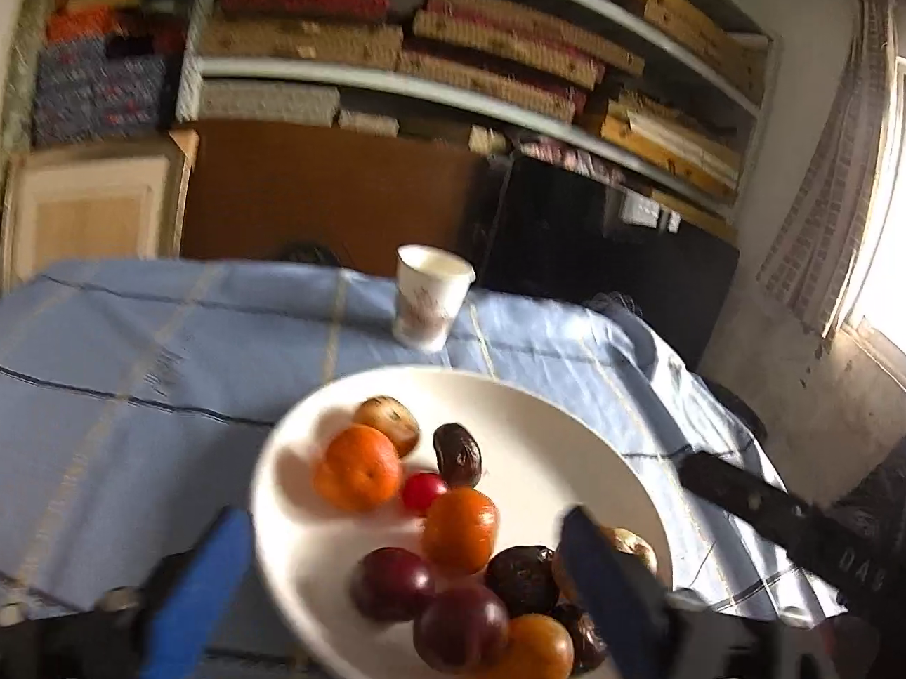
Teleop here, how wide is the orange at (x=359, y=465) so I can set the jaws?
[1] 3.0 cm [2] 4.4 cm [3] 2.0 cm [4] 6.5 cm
[2] 4.4 cm
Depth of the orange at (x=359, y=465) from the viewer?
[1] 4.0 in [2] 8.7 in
[2] 8.7 in
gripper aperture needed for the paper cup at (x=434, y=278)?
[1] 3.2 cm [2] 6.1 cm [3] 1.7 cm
[2] 6.1 cm
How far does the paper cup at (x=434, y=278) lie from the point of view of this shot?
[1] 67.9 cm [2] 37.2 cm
[2] 37.2 cm
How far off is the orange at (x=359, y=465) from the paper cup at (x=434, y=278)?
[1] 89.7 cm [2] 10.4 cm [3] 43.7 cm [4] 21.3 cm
[4] 21.3 cm
